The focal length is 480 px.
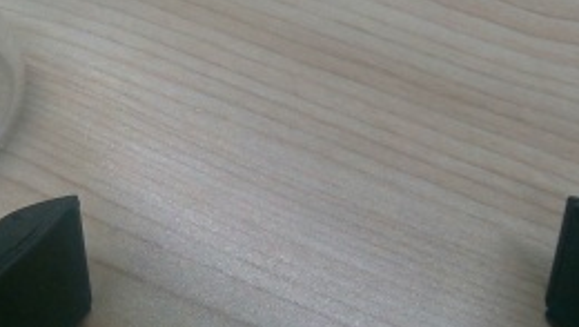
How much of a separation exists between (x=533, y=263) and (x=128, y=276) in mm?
83

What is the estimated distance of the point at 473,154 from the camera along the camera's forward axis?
111mm

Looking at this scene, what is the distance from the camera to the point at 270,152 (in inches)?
4.35

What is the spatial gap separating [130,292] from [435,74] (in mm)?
87

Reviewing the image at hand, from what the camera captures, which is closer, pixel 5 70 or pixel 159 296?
pixel 159 296

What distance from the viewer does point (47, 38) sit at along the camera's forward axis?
125 millimetres

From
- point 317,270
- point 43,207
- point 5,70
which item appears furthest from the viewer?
point 5,70

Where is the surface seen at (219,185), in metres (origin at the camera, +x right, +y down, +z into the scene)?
(-0.016, 0.005, 0.106)

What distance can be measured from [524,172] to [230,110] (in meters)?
0.07

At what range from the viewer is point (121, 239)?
10.0 cm

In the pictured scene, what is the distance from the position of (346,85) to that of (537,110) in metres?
0.05

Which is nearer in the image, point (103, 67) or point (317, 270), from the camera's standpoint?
point (317, 270)

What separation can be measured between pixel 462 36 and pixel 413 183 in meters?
0.04

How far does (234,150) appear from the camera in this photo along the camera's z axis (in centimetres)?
11.1

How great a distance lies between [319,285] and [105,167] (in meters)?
0.05

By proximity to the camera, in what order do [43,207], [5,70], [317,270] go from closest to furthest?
[43,207], [317,270], [5,70]

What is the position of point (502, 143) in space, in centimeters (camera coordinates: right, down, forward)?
(4.9, -0.4, 11.2)

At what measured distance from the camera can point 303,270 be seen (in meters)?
0.10

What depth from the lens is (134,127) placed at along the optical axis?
11.3 centimetres

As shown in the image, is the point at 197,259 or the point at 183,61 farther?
the point at 183,61

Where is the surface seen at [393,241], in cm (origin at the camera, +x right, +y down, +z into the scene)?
(2.2, 1.6, 10.1)

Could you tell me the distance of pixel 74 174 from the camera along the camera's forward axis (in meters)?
0.11

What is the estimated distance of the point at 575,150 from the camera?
0.11 meters
